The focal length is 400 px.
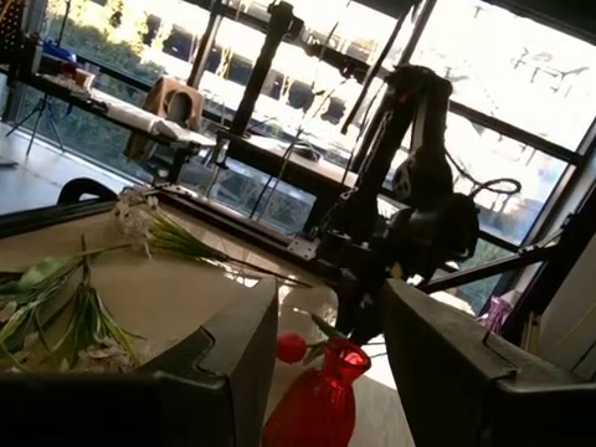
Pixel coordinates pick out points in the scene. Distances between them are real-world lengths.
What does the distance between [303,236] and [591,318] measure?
3.482 meters

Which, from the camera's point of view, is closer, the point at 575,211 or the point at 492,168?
the point at 575,211

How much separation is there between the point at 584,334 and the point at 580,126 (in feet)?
5.612

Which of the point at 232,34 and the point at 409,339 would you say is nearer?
the point at 409,339

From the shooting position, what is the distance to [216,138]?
4.054 ft

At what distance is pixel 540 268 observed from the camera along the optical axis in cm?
72.7

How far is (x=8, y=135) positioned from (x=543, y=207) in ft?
15.185

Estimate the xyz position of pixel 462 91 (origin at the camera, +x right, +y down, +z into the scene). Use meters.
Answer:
(1.334, -1.074, 3.307)

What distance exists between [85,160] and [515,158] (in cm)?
366.0

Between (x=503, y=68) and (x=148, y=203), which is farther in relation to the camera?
(x=503, y=68)

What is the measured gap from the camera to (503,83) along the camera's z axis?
327.4cm

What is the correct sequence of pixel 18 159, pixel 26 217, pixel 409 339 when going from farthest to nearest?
pixel 18 159 → pixel 26 217 → pixel 409 339

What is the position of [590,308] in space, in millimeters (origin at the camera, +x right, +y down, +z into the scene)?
(2389, 696, 3326)

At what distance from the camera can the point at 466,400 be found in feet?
0.202

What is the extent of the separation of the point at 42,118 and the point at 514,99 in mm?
3938

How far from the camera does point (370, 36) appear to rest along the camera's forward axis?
115.79 inches

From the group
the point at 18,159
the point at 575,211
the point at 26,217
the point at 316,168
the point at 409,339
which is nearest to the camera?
the point at 409,339

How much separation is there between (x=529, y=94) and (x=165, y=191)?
339.1 cm

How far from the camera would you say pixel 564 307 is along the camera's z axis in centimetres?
330.8

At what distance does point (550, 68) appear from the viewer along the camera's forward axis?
3.225 metres

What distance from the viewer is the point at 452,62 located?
3.267 m

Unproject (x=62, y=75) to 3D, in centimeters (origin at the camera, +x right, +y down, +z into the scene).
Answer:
(-138.6, -87.3, 231.4)

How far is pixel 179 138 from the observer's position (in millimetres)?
2259
